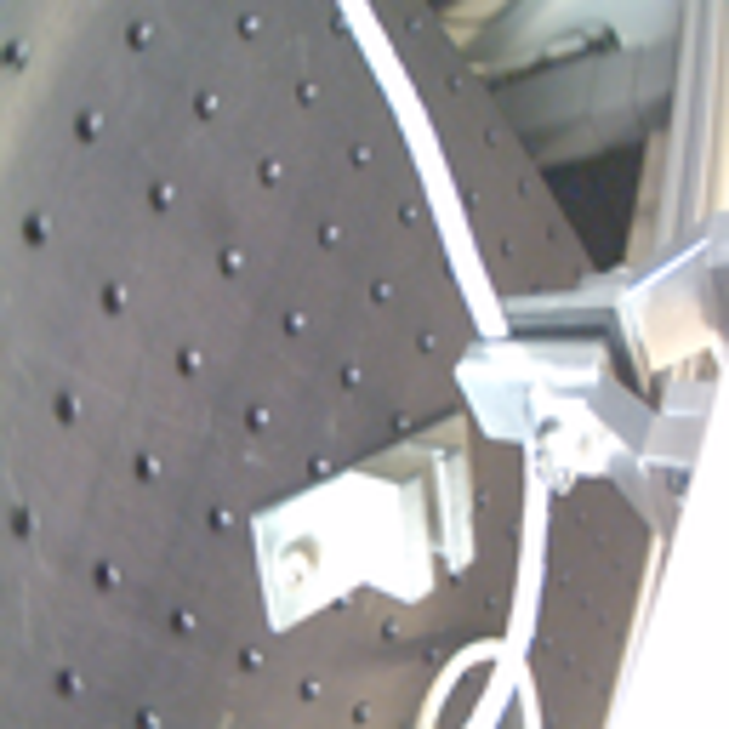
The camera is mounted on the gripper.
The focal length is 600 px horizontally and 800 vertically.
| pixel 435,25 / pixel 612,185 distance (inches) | 29 |
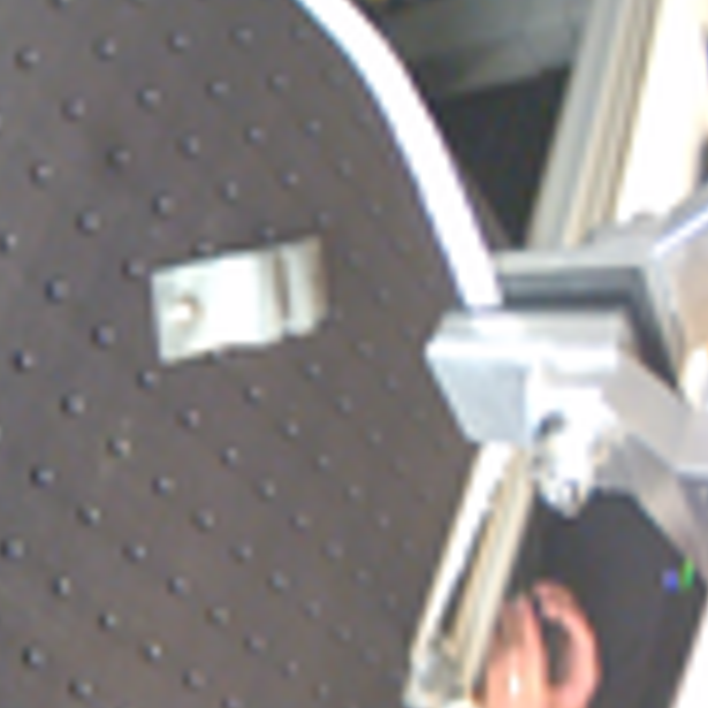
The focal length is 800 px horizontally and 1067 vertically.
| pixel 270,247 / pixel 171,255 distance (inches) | 2 |
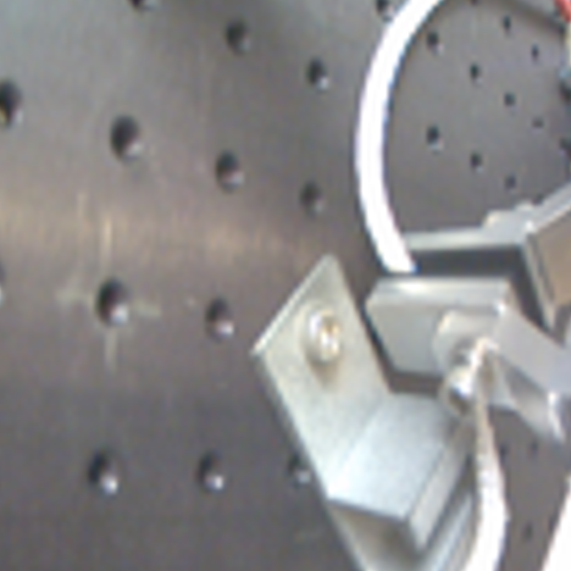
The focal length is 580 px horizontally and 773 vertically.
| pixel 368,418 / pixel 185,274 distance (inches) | 2 |
